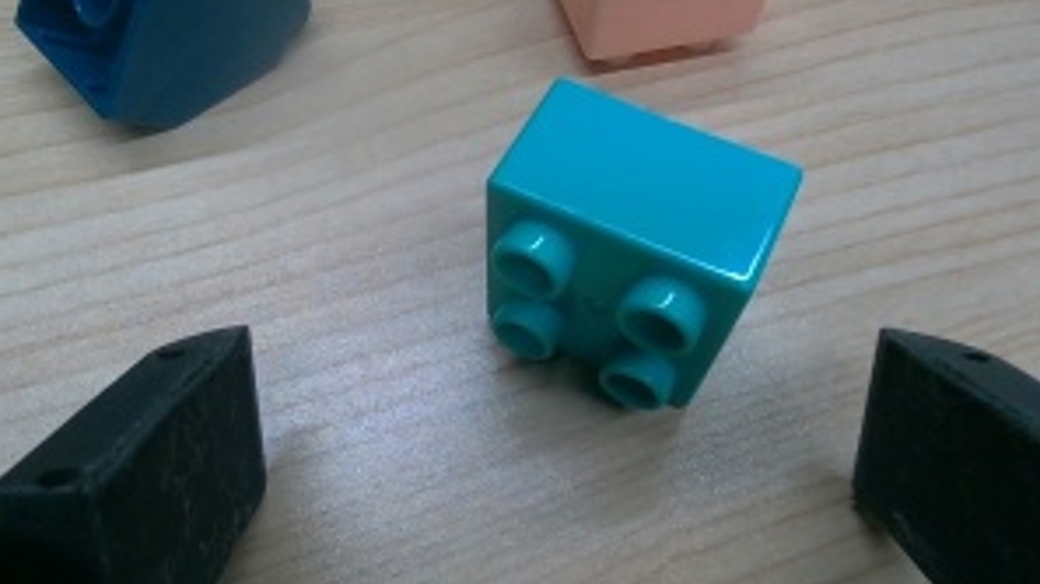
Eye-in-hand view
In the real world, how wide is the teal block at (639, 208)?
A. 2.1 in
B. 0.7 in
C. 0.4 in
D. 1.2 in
D

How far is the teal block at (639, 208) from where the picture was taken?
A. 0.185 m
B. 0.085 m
B

